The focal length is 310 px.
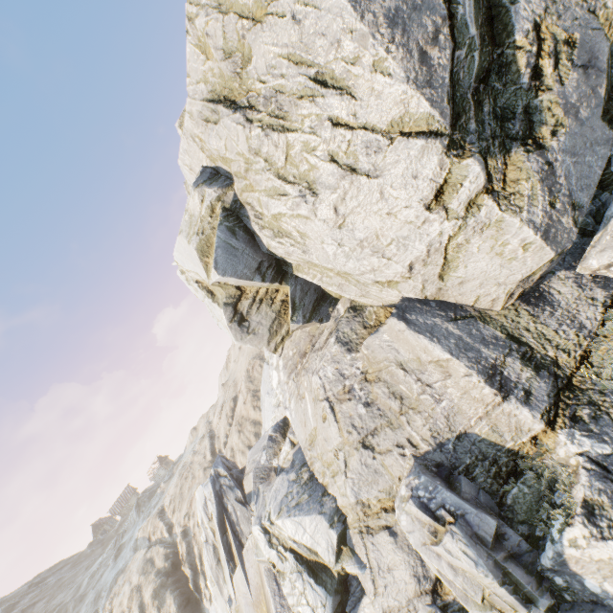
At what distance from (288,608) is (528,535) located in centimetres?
1120

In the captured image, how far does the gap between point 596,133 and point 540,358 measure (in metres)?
5.84

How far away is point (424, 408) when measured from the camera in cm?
1042

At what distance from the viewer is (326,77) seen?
840cm

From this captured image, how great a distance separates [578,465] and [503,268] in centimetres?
520

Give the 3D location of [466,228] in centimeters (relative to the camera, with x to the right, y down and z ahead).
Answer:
(437, -213, 834)

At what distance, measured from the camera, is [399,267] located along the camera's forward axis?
10.2 m

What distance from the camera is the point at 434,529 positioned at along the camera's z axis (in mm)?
8422

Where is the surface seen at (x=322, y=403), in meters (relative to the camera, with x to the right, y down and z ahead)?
(0.69, 4.23, 13.34)

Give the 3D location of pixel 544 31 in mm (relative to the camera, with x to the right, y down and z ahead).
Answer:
(5730, -6629, 7379)

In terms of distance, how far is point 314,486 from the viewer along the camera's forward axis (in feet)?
43.9

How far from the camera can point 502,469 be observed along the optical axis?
29.0 feet

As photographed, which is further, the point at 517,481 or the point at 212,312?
the point at 212,312

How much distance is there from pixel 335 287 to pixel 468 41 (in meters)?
8.24

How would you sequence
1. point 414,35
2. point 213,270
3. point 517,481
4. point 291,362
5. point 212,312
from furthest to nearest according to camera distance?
point 212,312 → point 291,362 → point 213,270 → point 517,481 → point 414,35

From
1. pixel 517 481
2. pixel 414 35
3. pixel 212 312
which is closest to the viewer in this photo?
pixel 414 35

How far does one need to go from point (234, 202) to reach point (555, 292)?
12.1 m

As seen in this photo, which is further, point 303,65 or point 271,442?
point 271,442

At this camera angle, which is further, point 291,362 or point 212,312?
point 212,312

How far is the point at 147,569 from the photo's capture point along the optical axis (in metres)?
30.9

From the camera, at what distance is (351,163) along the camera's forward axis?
8922 mm

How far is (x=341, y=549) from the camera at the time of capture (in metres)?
11.6

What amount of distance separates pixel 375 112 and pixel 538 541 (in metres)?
11.8
